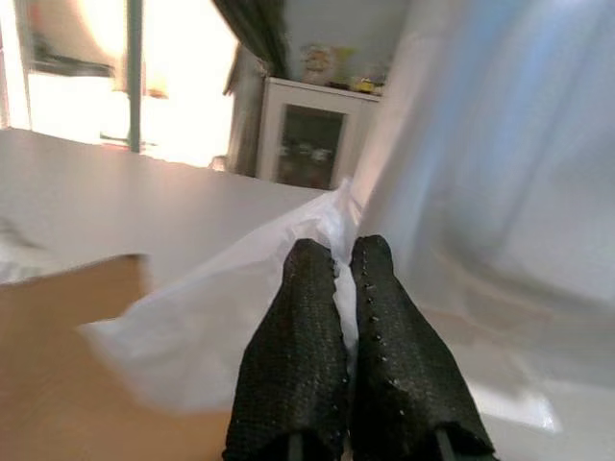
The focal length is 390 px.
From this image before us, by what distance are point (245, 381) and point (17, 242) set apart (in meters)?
0.43

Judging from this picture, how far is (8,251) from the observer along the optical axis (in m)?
0.37

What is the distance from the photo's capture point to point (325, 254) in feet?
0.26

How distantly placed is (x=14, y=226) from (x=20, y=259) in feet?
0.27

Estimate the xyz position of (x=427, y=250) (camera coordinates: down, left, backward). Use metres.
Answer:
(0.006, -0.032, -0.104)

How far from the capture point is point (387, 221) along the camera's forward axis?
0.10 m

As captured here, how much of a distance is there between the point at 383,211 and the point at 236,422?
6.1cm

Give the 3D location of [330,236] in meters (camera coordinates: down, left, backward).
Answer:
(0.003, -0.005, -0.094)

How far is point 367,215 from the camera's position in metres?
0.10

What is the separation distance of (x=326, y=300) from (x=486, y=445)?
31 mm

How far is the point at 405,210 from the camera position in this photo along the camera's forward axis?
0.326 ft

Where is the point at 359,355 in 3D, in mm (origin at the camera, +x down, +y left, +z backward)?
(21, -8, -63)

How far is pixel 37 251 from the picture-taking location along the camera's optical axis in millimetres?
373

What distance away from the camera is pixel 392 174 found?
96 mm

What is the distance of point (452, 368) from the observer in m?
0.06

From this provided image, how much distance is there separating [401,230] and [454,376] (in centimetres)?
4.6

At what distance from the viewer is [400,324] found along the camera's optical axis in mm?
63
